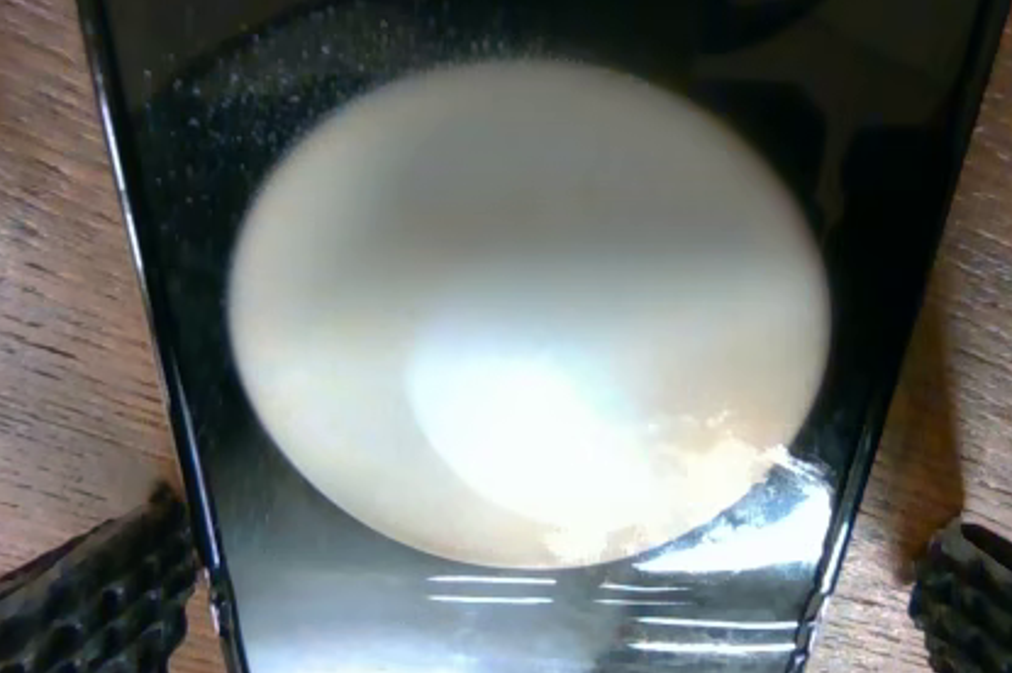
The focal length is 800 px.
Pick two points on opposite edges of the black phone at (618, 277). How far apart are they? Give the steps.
True span ≈ 7.8 cm
Edge pixels: (142, 277), (925, 277)
Span in the image = 925 - 142 = 783 px
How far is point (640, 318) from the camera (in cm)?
7.6
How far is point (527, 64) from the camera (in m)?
0.068
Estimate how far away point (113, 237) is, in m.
0.081
